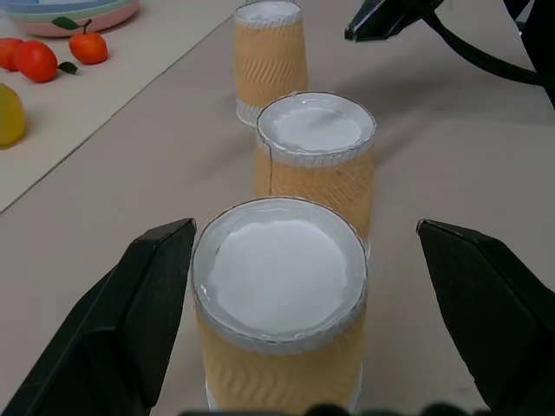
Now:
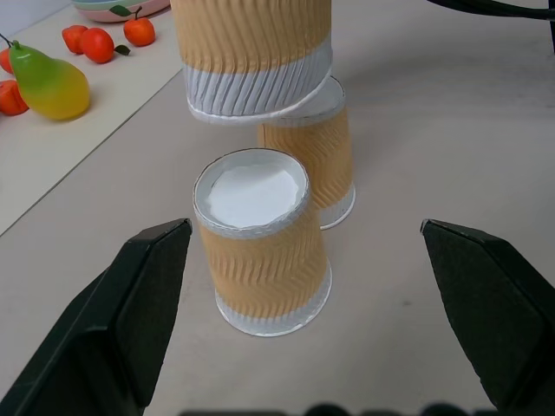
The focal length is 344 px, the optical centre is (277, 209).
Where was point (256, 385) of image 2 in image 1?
out of view
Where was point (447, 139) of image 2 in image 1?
[458, 172]
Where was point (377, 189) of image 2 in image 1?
[393, 234]
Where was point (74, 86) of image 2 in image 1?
[3, 107]
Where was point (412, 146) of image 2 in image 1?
[421, 182]
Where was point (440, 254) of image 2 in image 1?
on the gripper
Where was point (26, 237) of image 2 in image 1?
out of view
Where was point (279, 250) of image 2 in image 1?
[330, 357]
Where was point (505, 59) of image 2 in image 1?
[494, 88]
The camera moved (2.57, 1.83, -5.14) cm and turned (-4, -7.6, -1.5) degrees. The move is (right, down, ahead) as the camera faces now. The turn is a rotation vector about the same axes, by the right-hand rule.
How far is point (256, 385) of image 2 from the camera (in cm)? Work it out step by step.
In image 1: out of view, so can't triangulate
Depth by eye ≈ 18.2 cm
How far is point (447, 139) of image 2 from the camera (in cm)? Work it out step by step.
In image 1: (458, 172)
Lens distortion: small
Without the rotation = (458, 172) rotated by (4, 7.6, 1.5) degrees = (525, 149)
Parallax in x = 525 − 447 = 78 px
Pixels from centre = 525 − 277 = 248 px
Depth = (focal length × move right − pixels from centre × move ahead) ÷ parallax = (344 × 2.57 − 248 × (-5.14)) ÷ 78 = (884.08 − (-1274.72)) ÷ 78 = 2158.8 ÷ 78 = 27.7 cm
